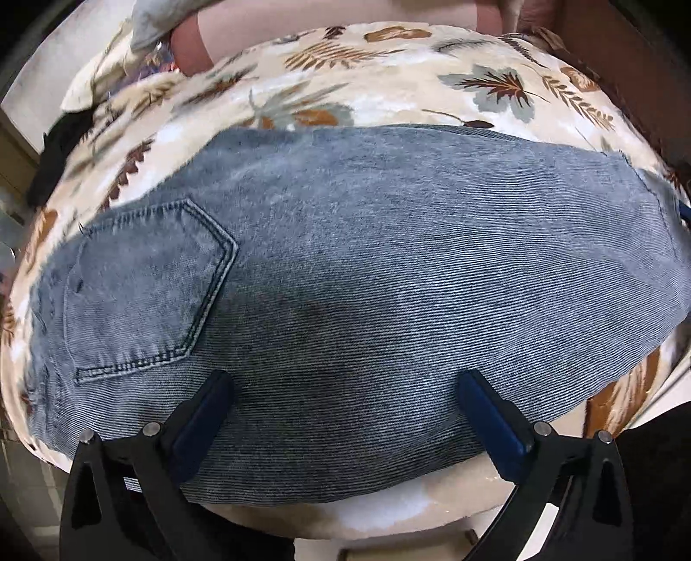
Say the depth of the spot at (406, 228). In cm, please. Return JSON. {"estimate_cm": 12.4}
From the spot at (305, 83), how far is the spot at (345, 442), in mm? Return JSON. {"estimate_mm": 324}
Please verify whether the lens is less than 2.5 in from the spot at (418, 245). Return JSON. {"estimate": false}
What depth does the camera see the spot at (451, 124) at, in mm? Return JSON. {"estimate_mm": 173}
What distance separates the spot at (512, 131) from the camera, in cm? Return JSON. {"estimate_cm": 16.6}
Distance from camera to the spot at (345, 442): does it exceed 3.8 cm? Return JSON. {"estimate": true}
